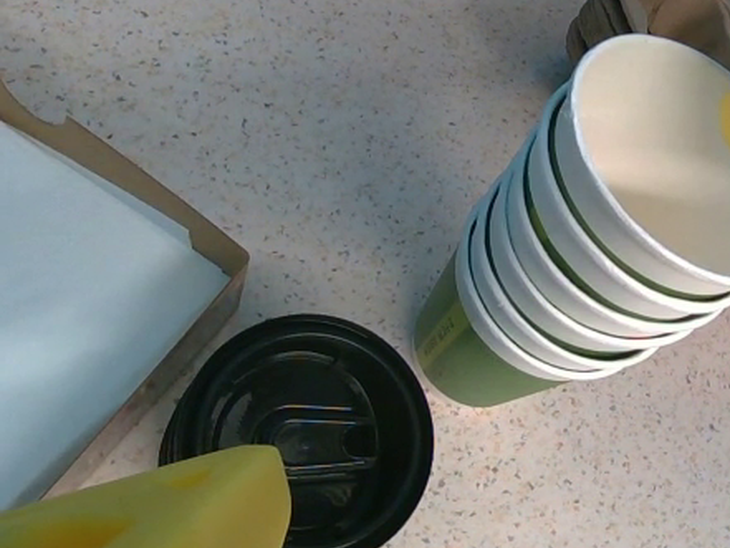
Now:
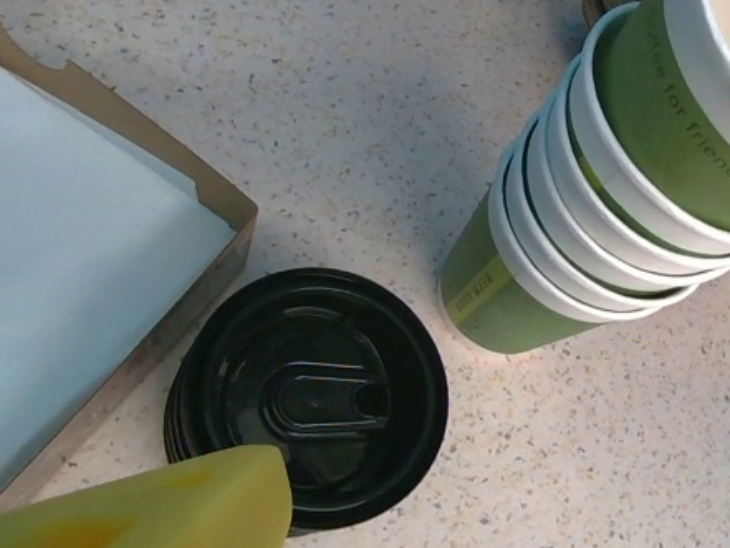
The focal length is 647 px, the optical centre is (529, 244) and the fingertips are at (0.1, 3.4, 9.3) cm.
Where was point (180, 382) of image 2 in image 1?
[174, 425]
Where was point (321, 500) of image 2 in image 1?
[311, 543]
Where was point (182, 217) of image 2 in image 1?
[177, 264]
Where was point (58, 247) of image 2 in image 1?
[57, 295]
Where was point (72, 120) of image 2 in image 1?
[70, 171]
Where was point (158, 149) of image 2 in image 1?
[152, 199]
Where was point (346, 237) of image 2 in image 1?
[337, 276]
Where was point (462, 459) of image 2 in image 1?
[450, 494]
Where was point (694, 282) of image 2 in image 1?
[652, 345]
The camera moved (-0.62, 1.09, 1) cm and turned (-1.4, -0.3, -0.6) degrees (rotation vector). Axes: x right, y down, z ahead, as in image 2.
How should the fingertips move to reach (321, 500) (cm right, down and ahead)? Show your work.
Match in image 1: (311, 543)
Lens distortion: small
With the camera's turn undone = (311, 543) rotated by (1.4, 0.3, 0.6) degrees = (314, 521)
Parallax in y = 521 − 500 = 21 px
Pixels from centre = 521 − 244 = 277 px
Depth = (focal length × move down − pixels from centre × move ahead) / parallax = (647 × 1.09 − 277 × 1) / 21 = (705.23 − 277) / 21 = 428.23 / 21 = 20.4 cm
Right of the camera = (x − centre x) × depth / focal length = (321 − 529) × 20.4 / 647 = -6.6 cm
Down from the camera = (y − centre y) × depth / focal length = (500 − 244) × 20.4 / 647 = 8.1 cm
From the fingertips = (right, down, depth) − fingertips = (-6.6, 8.1, 20.4) − (0.1, 3.4, 9.3) = (-6.7, 4.7, 11.1) cm
Between the fingers? no
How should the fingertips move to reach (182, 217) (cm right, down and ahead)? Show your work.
Match in image 1: (177, 264)
Lens distortion: small
With the camera's turn undone = (177, 264) rotated by (1.4, 0.3, 0.6) degrees = (181, 244)
Parallax in y = 244 − 217 = 27 px
Pixels from centre = 244 − 244 = 0 px
Depth = (focal length × move down − pixels from centre × move ahead) / parallax = (647 × 1.09 − 0 × 1) / 27 = (705.23 − 0) / 27 = 705.23 / 27 = 26.1 cm
Right of the camera = (x − centre x) × depth / focal length = (182 − 529) × 26.1 / 647 = -14.0 cm
Down from the camera = (y − centre y) × depth / focal length = (217 − 244) × 26.1 / 647 = -1.1 cm
From the fingertips = (right, down, depth) − fingertips = (-14.0, -1.1, 26.1) − (0.1, 3.4, 9.3) = (-14.1, -4.5, 16.8) cm
Between the fingers? no
